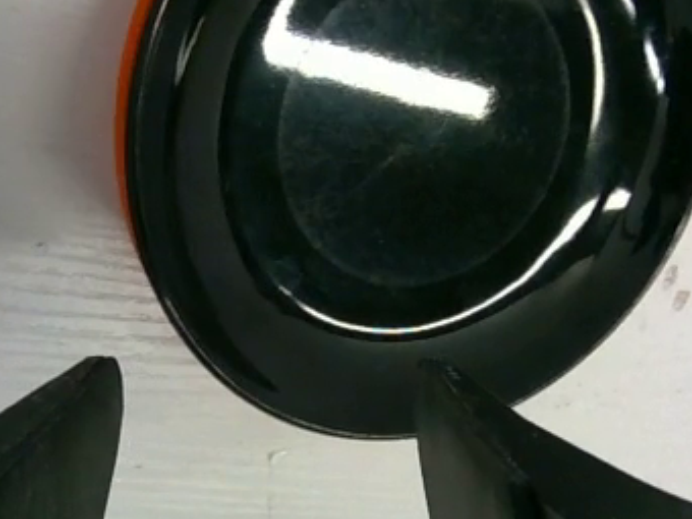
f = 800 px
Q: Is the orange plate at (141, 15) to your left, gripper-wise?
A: yes
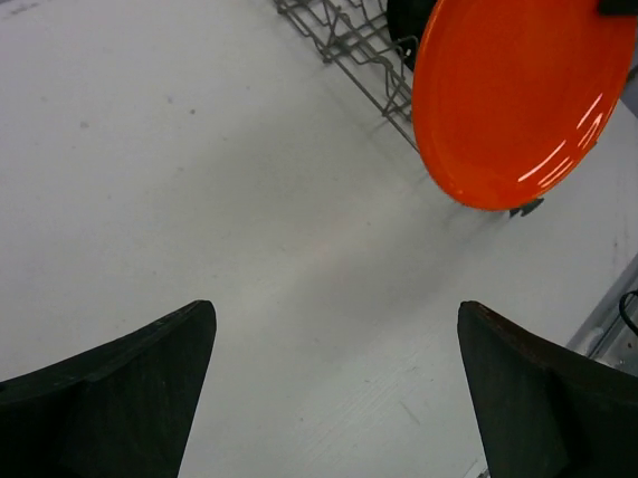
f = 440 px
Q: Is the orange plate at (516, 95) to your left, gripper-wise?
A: no
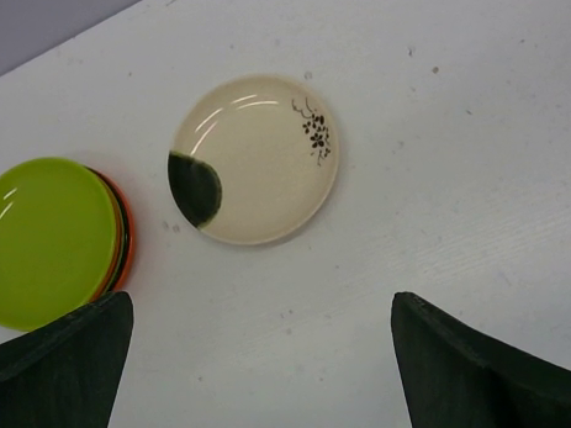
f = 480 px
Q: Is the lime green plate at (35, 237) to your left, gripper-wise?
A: yes
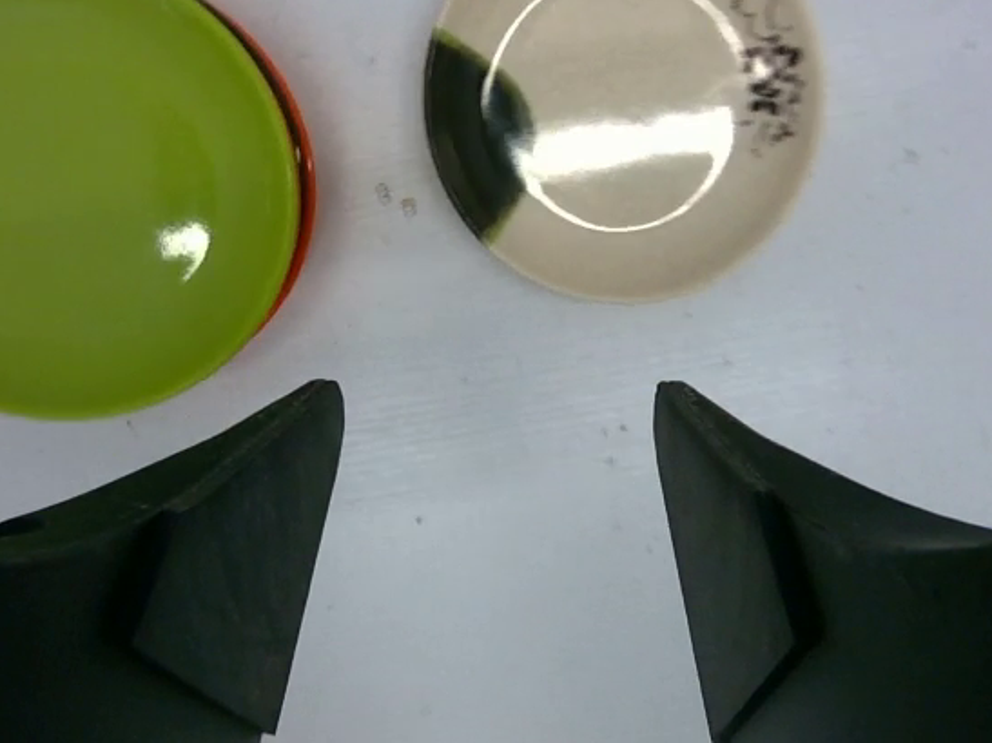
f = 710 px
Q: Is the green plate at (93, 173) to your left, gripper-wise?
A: yes
